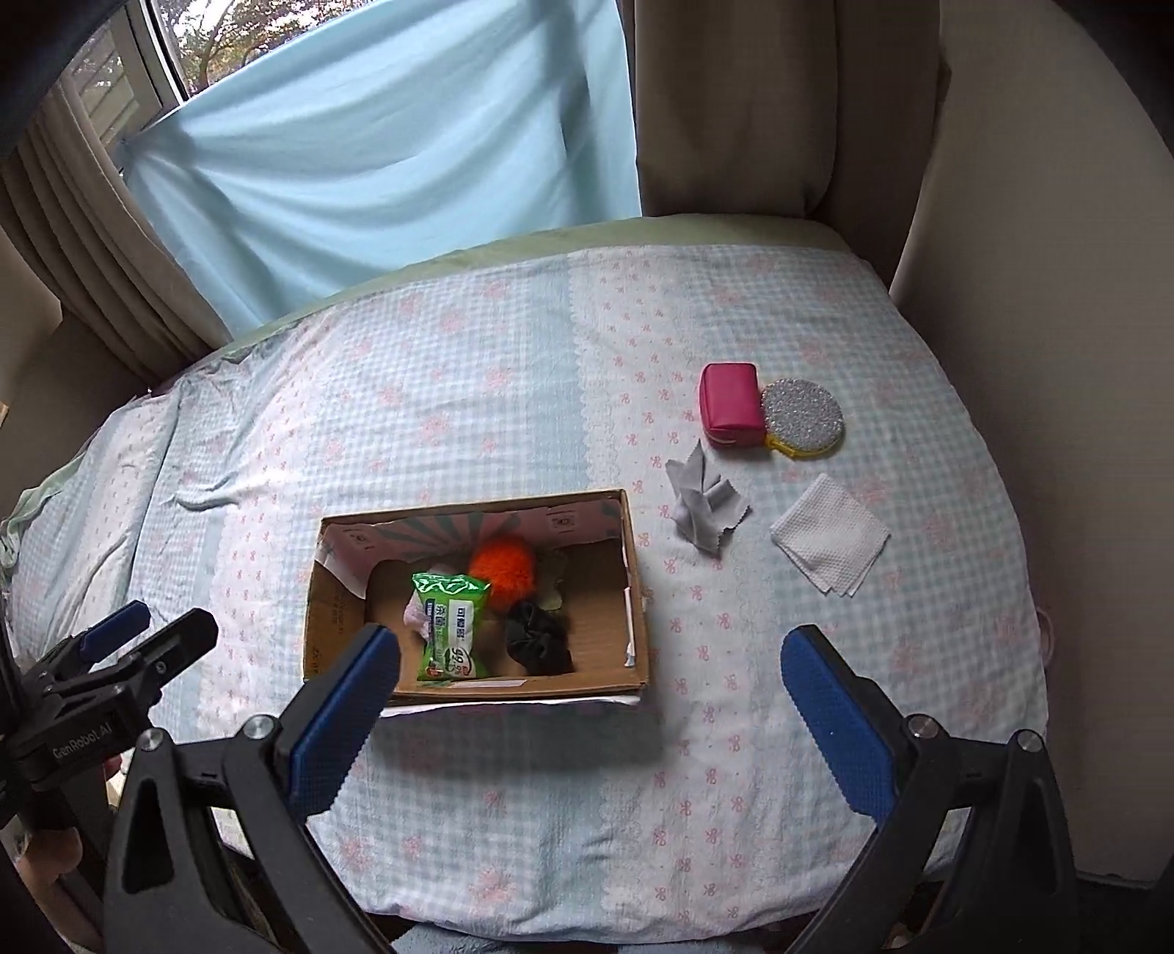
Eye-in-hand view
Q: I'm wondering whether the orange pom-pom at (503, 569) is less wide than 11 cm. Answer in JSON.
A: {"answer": true}
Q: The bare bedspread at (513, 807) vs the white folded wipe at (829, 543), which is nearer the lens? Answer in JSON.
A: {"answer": "bare bedspread"}
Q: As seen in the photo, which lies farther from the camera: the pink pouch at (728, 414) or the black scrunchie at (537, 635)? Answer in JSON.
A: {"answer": "pink pouch"}
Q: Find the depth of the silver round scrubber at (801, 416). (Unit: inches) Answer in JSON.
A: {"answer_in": 19.1}
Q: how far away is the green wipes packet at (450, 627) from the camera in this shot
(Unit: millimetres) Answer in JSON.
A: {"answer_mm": 396}
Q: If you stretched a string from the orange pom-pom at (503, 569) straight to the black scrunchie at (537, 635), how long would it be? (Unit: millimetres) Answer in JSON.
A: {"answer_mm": 69}
